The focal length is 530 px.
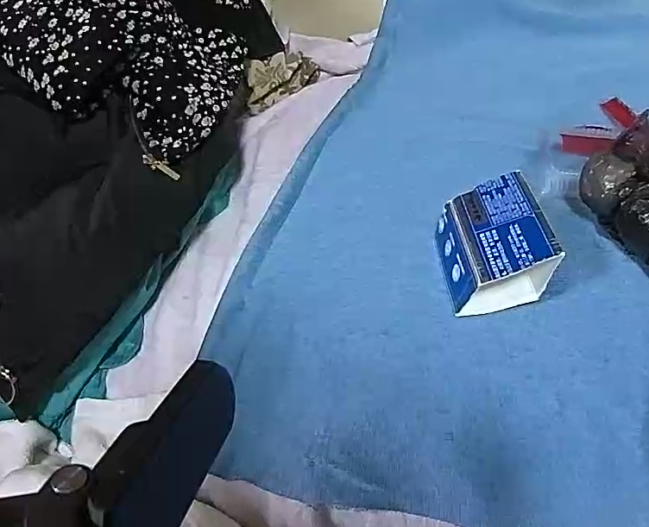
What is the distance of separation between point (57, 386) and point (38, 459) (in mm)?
71

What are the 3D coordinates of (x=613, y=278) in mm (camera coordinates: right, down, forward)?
(188, 13, 313)

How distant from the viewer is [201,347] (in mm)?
409

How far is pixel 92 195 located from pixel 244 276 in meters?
0.154

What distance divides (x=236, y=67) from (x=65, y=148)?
0.268 metres

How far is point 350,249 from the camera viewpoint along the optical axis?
0.427 m

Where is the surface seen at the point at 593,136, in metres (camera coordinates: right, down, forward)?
(0.219, -0.104, 0.388)

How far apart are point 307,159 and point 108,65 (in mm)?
233

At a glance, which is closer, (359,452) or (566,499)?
(566,499)

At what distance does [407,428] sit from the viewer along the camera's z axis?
31.3cm

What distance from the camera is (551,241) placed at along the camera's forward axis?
0.308m

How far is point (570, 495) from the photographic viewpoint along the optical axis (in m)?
0.253

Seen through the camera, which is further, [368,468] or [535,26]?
[535,26]

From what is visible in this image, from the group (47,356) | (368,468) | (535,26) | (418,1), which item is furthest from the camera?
(418,1)

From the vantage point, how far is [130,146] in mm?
480

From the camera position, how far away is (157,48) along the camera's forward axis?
53.1cm

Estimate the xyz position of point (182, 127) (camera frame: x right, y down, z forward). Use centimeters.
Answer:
(-14.4, -12.9, 50.0)

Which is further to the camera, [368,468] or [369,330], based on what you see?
[369,330]

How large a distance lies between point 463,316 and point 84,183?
1.118ft

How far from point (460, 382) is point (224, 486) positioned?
180 millimetres

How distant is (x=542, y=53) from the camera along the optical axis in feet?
1.841

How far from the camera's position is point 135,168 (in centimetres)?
46.3

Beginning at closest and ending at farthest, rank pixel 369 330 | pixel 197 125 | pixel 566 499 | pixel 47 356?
pixel 566 499, pixel 369 330, pixel 47 356, pixel 197 125
